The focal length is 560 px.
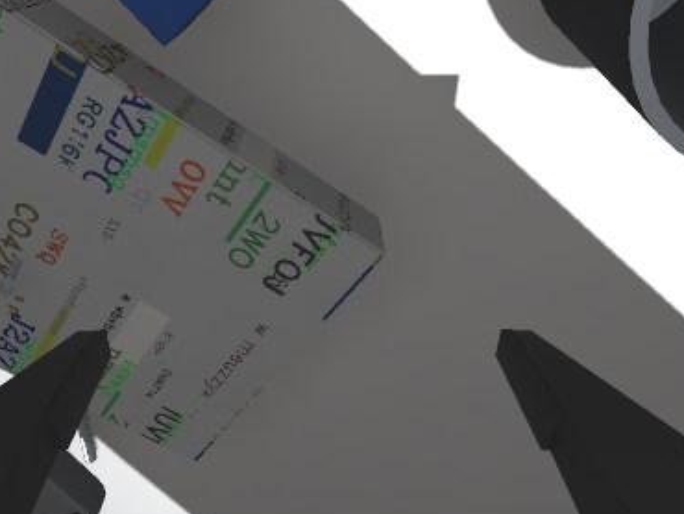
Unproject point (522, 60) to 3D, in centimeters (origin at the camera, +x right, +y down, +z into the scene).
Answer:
(5.6, -6.2, 18.6)

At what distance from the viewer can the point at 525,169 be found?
205 millimetres

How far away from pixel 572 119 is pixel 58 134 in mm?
165

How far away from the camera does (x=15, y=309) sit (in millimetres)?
196

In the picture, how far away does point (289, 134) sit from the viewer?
0.195 meters

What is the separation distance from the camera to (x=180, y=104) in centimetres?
17.3

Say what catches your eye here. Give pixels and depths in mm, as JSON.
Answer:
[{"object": "bolt", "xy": [10, 278], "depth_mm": 184}, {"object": "book", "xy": [61, 183], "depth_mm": 172}]

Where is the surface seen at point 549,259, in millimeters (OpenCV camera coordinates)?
(79, 1, 224)

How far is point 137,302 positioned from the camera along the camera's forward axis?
0.642 feet

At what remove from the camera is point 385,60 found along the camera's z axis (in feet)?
0.604

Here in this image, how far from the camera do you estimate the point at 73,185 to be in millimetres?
173

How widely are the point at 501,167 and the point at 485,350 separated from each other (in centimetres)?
8.3

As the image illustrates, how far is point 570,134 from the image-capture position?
7.83 inches

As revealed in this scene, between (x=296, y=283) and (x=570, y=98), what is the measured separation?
10.8 centimetres
